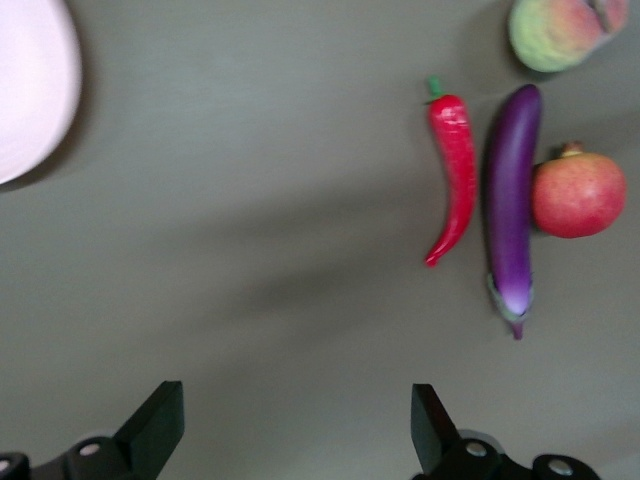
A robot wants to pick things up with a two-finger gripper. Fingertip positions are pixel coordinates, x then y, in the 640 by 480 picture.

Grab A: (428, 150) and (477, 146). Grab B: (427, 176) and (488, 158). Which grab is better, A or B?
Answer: A

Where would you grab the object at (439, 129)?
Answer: [[438, 176], [479, 171]]

